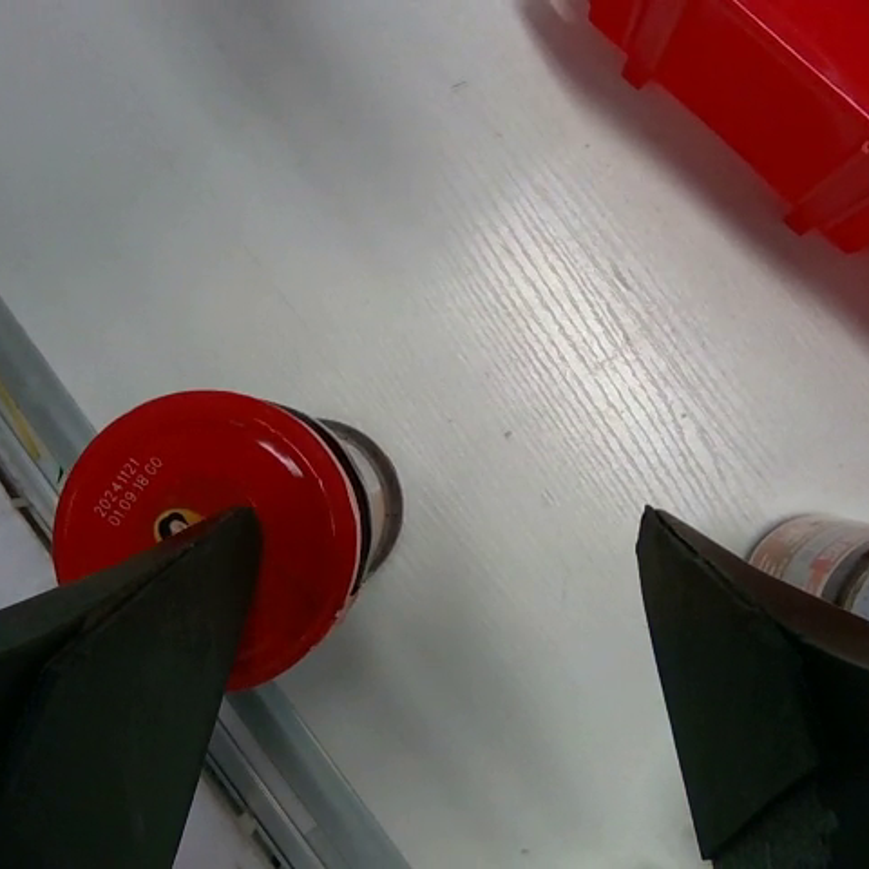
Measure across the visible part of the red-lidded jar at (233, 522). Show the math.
Physical size ≈ 6.5 cm
Edges: (96, 436), (354, 598)
Apparent size = √((354 − 96)² + (598 − 436)²) = 305 px
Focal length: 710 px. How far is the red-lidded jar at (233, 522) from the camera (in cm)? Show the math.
Depth = focal length × physical size ÷ apparent size = 710 × 6.5 ÷ 305 = 15.1 cm
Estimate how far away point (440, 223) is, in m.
0.287
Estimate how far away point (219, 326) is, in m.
0.285
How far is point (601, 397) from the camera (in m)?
0.286
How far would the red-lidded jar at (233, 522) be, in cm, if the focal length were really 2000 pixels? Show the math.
Depth = focal length × physical size ÷ apparent size = 2000 × 6.5 ÷ 305 = 42.6 cm
